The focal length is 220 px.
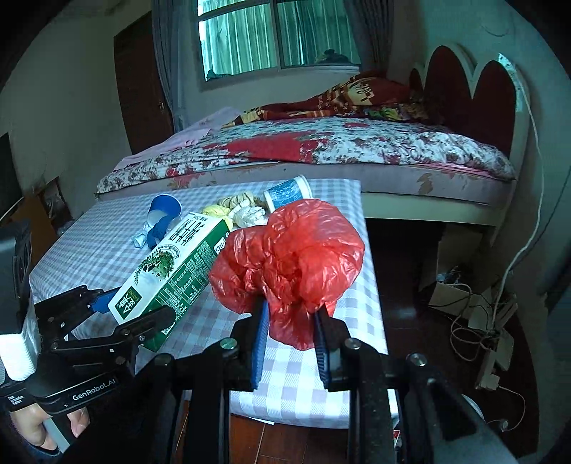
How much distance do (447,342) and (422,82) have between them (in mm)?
1698

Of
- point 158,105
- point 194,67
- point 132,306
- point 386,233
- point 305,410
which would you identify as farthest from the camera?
point 158,105

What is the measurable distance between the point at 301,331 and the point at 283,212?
6.7cm

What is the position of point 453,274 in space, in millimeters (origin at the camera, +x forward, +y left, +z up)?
(722, -692, -119)

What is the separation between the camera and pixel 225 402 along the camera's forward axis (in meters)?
0.053

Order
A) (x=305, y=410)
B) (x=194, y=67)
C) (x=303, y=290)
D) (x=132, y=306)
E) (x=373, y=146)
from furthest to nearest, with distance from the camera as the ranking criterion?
(x=194, y=67) > (x=373, y=146) > (x=305, y=410) > (x=132, y=306) > (x=303, y=290)

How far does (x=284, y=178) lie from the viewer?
0.650 metres

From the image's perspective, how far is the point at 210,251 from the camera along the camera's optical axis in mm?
179

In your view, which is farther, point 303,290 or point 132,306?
point 132,306

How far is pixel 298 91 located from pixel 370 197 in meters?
1.562

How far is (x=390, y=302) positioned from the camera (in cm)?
73.6

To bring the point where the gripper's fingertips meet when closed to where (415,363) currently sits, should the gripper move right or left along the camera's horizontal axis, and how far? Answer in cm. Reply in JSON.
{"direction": "right", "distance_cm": 4.6}

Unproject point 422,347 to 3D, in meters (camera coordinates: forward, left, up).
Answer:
(0.571, -0.448, -0.334)

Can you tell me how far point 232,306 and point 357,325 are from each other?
159mm

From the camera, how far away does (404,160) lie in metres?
0.552

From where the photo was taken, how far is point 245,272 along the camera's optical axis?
4.93 inches

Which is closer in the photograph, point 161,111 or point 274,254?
point 274,254

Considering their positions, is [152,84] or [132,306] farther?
[152,84]

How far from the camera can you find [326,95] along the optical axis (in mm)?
1358

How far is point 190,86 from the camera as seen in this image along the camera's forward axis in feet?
5.461

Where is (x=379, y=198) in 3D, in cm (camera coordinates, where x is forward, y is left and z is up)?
(64.8, -29.5, 15.2)

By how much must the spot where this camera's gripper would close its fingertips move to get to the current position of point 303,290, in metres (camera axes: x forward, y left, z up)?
(-0.028, -0.006, 0.016)

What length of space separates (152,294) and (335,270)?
0.133m

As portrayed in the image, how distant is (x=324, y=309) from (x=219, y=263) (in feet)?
0.245

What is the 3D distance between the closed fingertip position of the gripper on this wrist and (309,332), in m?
0.024

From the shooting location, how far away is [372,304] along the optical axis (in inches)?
10.64

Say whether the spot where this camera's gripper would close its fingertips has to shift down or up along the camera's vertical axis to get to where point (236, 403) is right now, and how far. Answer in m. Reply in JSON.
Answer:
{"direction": "down", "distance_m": 0.128}
